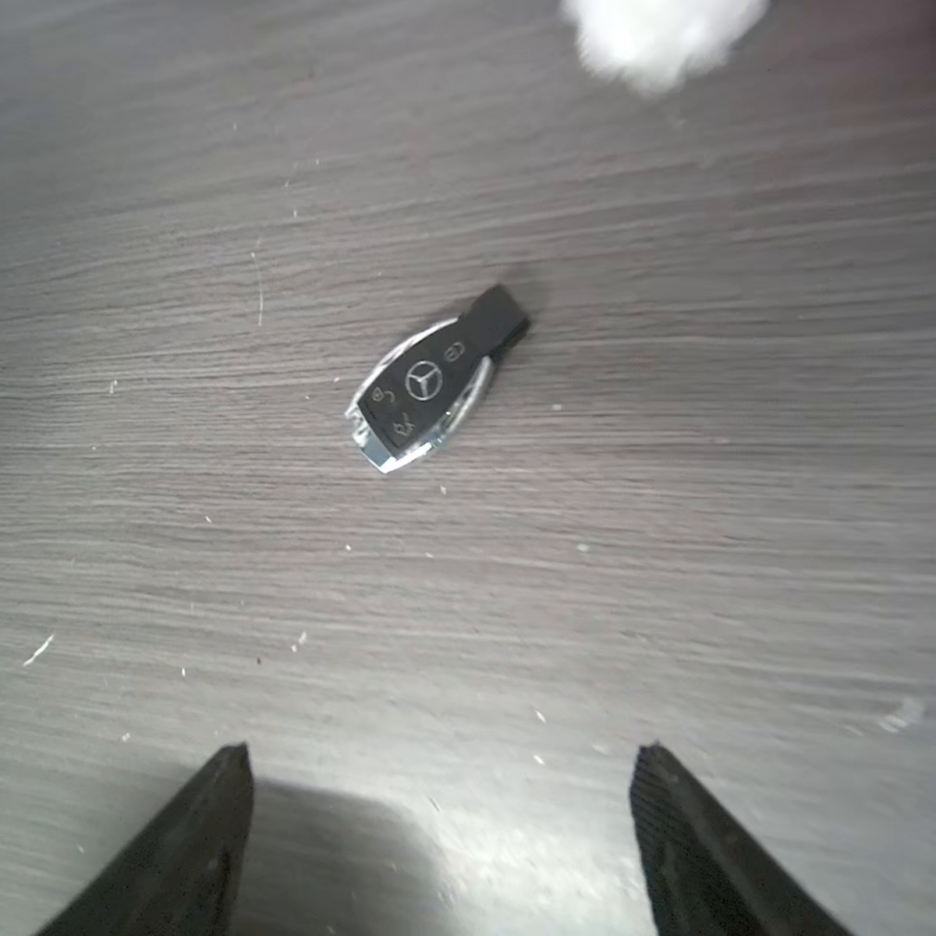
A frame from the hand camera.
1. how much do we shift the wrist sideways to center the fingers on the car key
Left: 0.014 metres
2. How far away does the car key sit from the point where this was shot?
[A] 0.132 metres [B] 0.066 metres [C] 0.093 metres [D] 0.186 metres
[D] 0.186 metres
